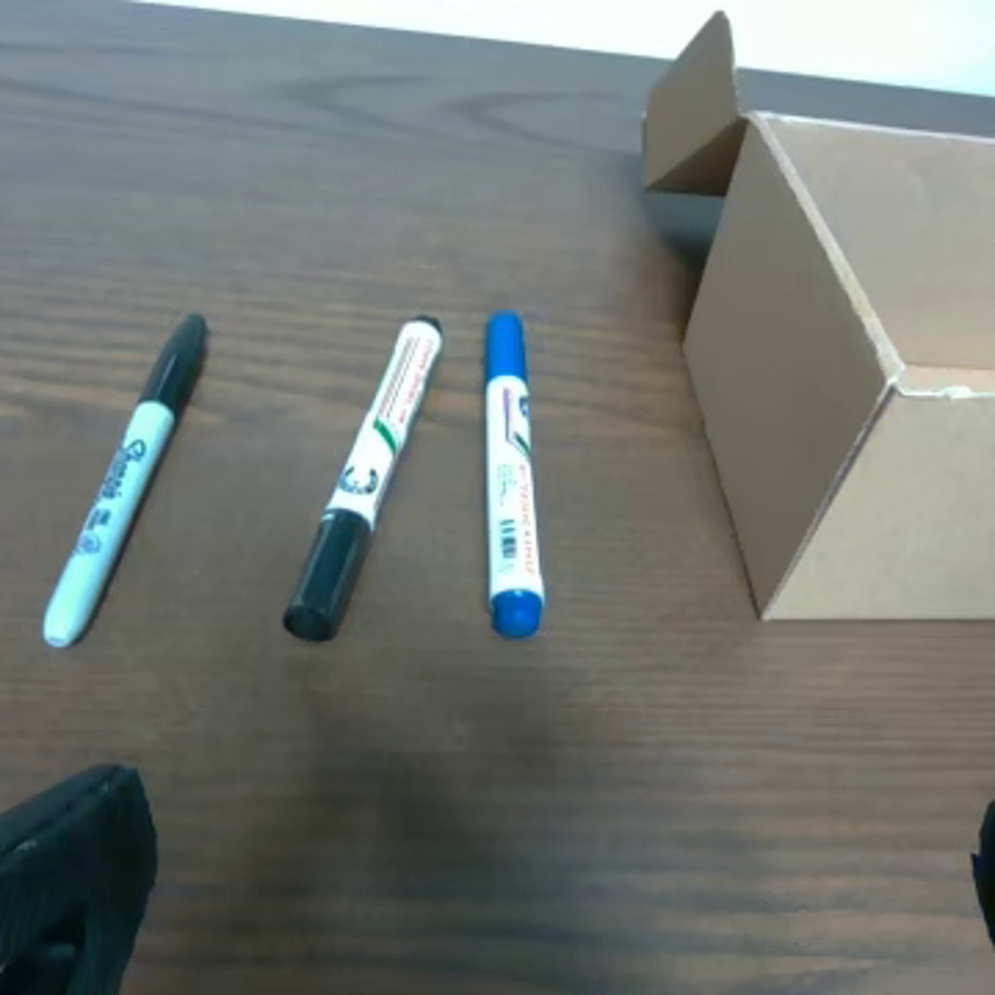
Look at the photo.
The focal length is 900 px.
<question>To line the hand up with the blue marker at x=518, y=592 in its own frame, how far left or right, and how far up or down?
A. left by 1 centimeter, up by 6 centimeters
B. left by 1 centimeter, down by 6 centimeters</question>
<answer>B.</answer>
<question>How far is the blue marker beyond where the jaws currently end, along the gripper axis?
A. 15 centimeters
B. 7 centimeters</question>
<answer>A.</answer>
